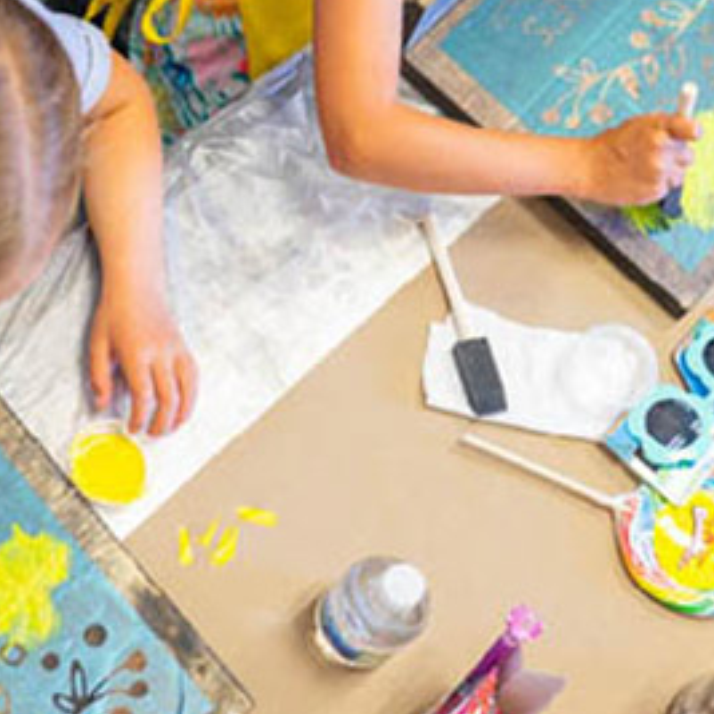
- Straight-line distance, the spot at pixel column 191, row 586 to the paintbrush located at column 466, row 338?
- 29.2 cm.
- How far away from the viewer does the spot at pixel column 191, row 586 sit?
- 174.9 cm.
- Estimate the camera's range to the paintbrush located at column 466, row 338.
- 184.5 cm.
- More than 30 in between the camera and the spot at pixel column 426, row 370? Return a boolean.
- True
